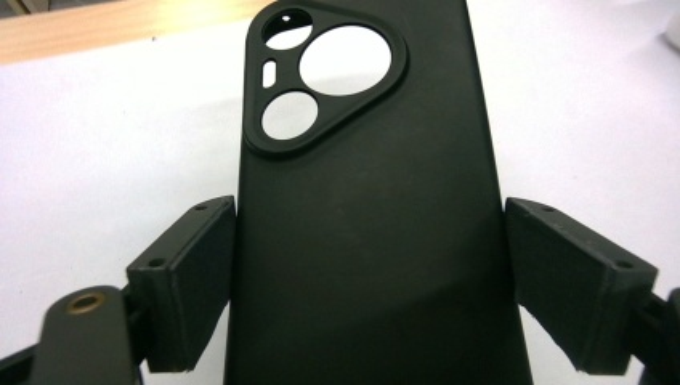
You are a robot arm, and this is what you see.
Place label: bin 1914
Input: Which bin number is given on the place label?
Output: Bin 1914
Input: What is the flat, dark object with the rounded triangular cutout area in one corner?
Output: It is a black phone case with openings for the cameras.
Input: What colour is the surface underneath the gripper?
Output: The surface is white.
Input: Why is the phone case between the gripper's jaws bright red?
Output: The phone case isn't red; it is black.
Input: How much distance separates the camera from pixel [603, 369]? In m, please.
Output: 0.062 m
